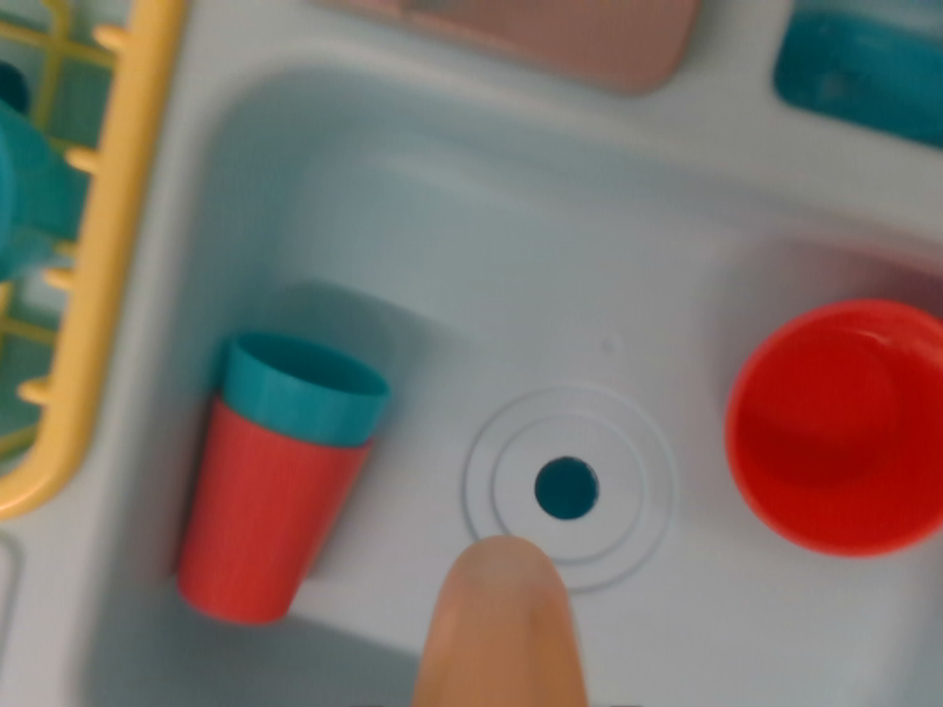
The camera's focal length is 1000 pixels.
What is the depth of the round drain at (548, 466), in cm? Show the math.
Actual size ≈ 5.8 cm
Endpoints: (482, 430), (662, 530)
Apparent size = √((662 - 482)² + (530 - 430)²) = 206 px
Distance = focal length × actual size / apparent size = 1000 × 5.8 / 206 = 28.2 cm
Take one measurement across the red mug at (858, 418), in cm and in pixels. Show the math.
Actual size ≈ 5.8 cm
Endpoints: (858, 300), (858, 555)
Apparent size = 555 - 300 = 255 px
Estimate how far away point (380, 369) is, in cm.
27.6
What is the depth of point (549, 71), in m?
0.19
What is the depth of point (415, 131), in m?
0.25
